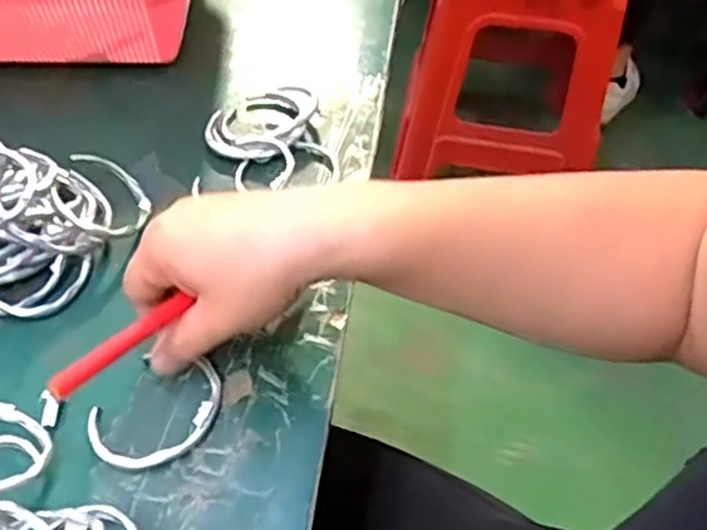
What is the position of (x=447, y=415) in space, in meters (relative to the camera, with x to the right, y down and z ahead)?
(0.152, 0.243, 1.195)

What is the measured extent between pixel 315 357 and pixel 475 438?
863mm

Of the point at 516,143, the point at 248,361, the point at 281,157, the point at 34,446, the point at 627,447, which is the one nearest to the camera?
the point at 34,446

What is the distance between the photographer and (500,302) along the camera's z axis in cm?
36.2

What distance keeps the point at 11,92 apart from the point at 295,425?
0.333 m

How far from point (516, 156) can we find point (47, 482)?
1.177 m

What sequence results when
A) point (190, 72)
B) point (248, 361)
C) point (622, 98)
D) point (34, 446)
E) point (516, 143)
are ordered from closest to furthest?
point (34, 446)
point (248, 361)
point (190, 72)
point (516, 143)
point (622, 98)

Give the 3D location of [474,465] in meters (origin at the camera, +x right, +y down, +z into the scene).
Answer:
(0.195, 0.324, 1.195)

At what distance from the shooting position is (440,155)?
140.5 cm

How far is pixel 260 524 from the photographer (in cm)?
32.8

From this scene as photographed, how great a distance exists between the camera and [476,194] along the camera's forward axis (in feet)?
1.159

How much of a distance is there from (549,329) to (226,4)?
39.9 centimetres

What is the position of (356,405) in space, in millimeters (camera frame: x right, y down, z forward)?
(4, 229, 1203)

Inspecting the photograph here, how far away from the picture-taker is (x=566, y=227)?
35.9 cm

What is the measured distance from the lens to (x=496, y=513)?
479 mm

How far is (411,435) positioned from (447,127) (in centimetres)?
56.3

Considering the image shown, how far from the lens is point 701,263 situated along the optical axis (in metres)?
0.310

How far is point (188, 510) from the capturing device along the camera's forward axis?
0.331m

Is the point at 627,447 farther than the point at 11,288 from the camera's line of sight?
Yes

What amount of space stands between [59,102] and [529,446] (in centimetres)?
91.6

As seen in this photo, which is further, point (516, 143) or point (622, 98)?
point (622, 98)

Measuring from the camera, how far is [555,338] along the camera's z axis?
37.2cm

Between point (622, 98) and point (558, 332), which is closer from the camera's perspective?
point (558, 332)
